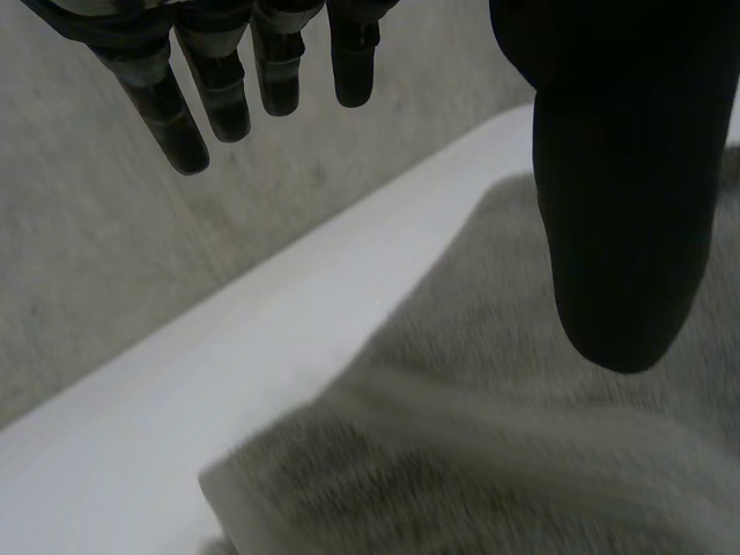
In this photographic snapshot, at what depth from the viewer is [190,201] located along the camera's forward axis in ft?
2.035

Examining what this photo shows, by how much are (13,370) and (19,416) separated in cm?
5.6

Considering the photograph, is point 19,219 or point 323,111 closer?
point 19,219

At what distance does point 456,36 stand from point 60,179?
70.2cm

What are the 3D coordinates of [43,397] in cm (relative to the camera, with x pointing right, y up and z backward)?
(-39.9, -14.1, -54.8)

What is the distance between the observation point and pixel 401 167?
31.76 inches

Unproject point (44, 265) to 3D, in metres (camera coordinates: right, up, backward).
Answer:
(-0.390, 0.019, -0.537)

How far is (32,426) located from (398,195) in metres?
0.544

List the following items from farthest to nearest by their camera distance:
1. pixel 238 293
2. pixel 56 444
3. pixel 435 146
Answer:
pixel 435 146
pixel 238 293
pixel 56 444

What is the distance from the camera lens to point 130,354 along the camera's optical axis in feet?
1.873

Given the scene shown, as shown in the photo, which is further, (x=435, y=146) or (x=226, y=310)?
(x=435, y=146)

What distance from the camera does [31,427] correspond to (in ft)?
1.630

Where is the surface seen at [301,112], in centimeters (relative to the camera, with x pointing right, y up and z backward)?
(-10.7, 25.8, -69.3)

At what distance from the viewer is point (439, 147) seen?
85.3 cm

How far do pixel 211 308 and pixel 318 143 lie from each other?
1.006 ft

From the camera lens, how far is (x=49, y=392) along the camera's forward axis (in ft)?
1.806

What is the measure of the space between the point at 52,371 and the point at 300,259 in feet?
1.094

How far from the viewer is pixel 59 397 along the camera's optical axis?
0.544 m

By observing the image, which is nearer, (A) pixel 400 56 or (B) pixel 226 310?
(B) pixel 226 310

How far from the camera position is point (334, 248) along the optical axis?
1.972 ft

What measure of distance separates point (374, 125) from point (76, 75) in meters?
0.426

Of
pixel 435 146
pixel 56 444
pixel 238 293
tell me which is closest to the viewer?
pixel 56 444

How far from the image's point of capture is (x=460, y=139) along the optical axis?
0.861 metres
